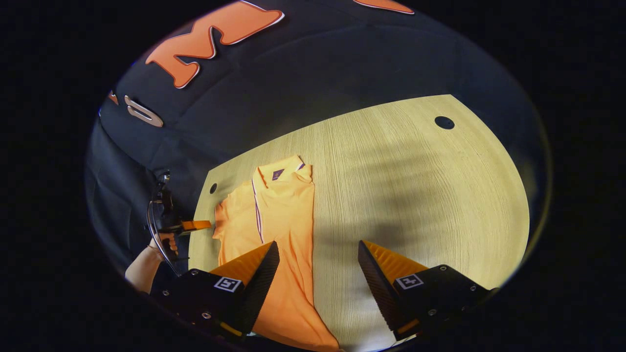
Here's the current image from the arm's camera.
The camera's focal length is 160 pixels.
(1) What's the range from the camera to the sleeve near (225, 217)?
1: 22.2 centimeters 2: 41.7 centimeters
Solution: 2
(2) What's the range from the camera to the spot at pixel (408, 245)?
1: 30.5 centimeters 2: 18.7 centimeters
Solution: 2
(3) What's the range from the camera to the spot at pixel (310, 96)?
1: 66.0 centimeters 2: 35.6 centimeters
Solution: 2
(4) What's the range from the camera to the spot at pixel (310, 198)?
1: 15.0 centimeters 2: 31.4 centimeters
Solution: 2
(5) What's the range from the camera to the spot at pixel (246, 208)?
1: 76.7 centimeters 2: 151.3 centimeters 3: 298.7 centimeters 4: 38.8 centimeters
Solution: 4
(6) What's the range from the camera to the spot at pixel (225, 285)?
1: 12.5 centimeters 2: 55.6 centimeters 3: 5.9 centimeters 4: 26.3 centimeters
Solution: 3
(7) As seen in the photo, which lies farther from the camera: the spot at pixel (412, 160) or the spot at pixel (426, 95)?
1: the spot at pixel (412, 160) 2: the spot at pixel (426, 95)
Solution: 2
